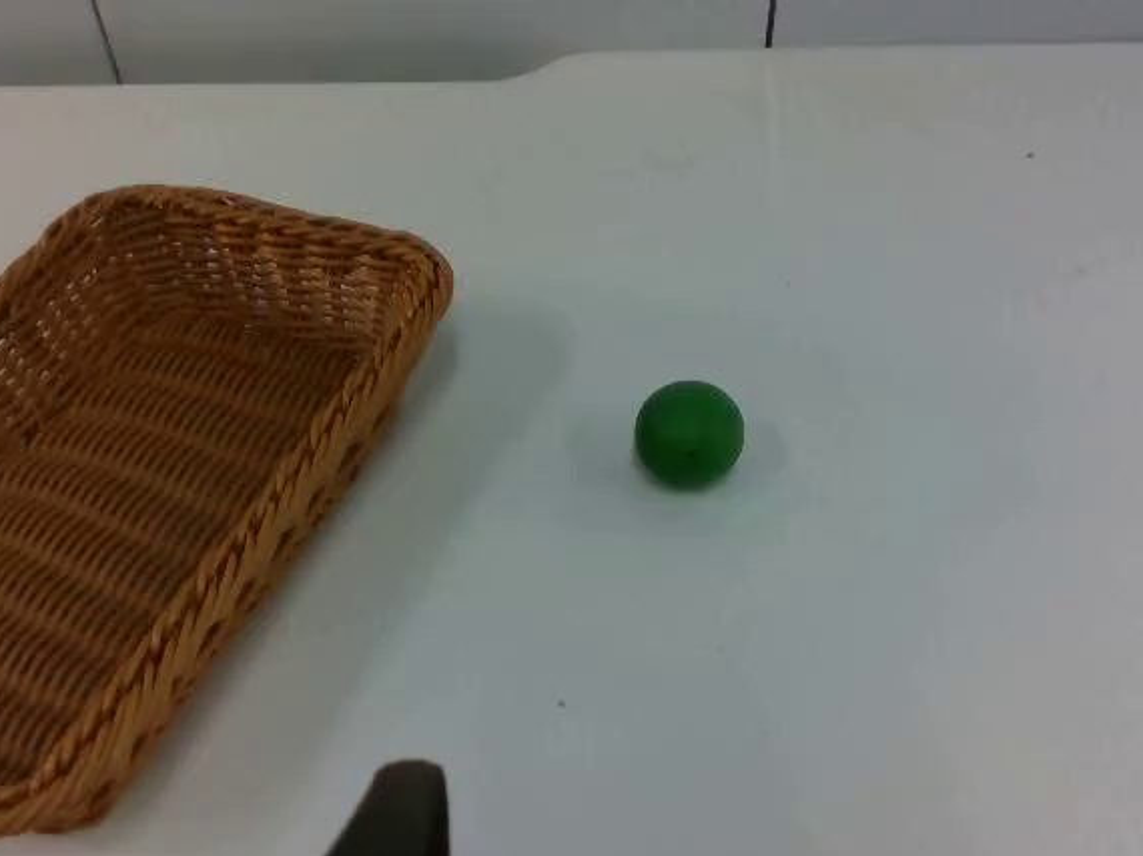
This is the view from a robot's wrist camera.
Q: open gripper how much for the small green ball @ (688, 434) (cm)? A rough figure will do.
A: about 4 cm
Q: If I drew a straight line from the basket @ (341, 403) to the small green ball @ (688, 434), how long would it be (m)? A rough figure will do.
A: about 0.13 m
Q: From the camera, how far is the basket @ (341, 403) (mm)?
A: about 460 mm
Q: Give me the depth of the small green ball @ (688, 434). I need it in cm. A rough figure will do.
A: about 48 cm
